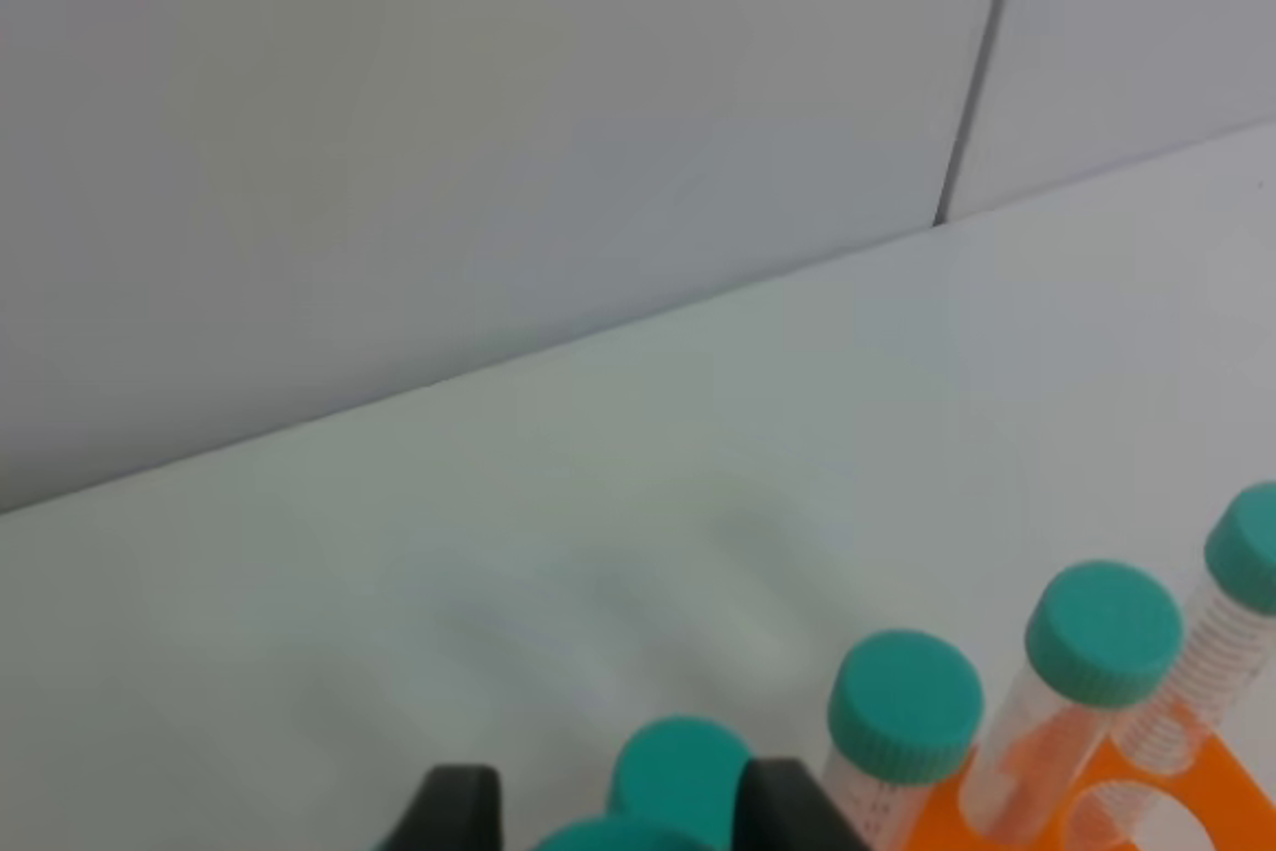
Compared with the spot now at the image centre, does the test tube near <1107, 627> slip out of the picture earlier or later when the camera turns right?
later
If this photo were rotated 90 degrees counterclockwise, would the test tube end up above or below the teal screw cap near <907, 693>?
above
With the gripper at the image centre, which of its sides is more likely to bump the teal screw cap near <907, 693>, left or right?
right
